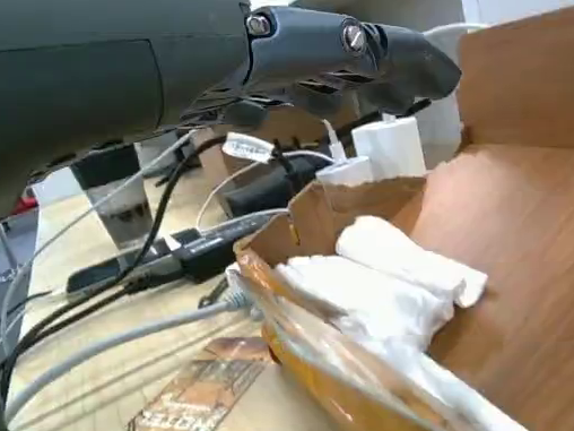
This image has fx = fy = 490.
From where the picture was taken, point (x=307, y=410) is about 22.2 cm away.
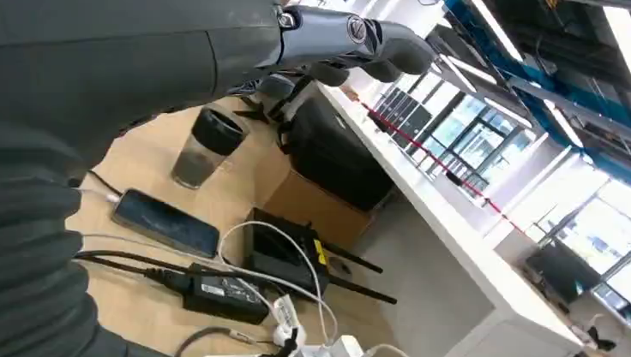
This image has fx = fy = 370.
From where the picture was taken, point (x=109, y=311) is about 38.2 cm away.
